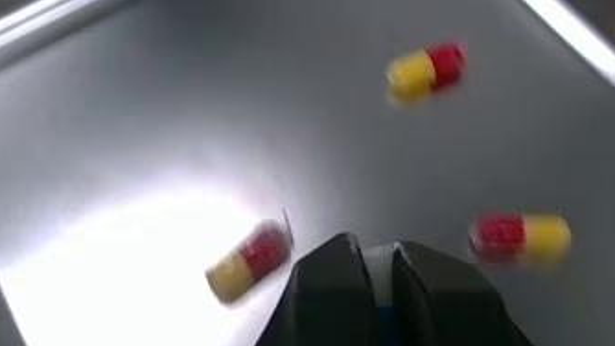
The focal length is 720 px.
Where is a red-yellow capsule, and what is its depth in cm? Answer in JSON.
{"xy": [266, 249], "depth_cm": 17.6}
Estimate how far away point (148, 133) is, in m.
0.192
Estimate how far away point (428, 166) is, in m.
0.186
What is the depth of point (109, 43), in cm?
20.5
